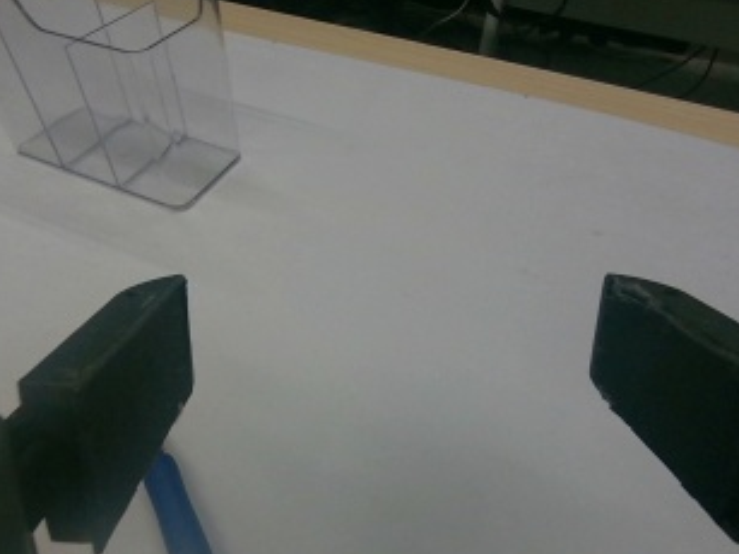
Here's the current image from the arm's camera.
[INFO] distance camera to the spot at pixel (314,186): 11.3 inches
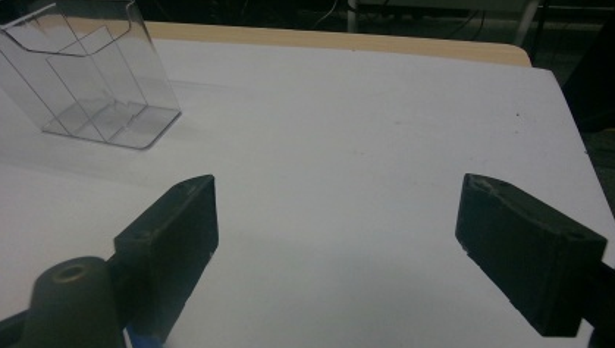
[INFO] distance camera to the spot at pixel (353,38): 16.9 inches
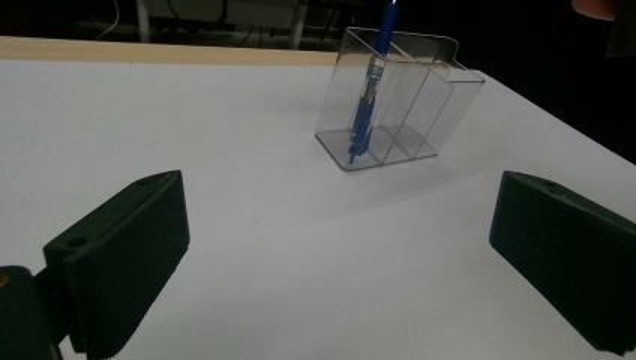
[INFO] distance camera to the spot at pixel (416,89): 9.8 inches
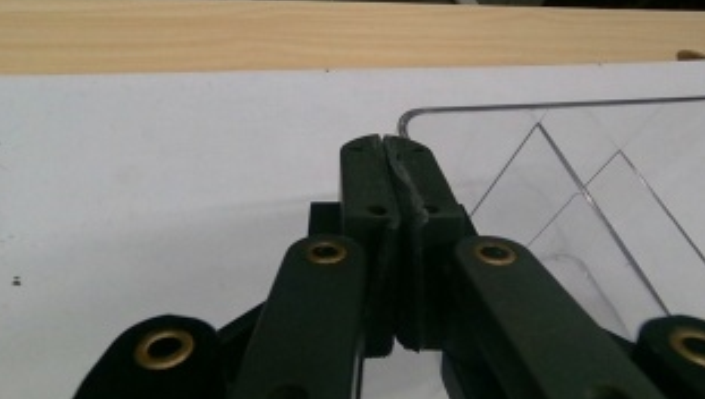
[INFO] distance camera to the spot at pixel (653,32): 16.9 inches
